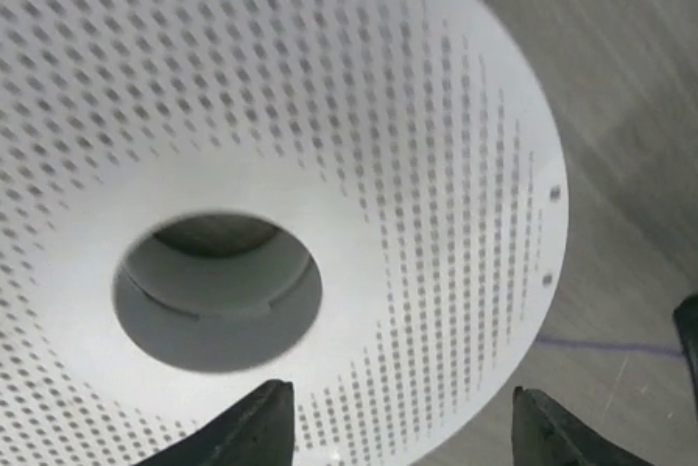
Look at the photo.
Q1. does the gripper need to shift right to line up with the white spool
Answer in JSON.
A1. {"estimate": false}

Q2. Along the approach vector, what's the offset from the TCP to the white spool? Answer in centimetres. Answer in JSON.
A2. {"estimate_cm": 4}

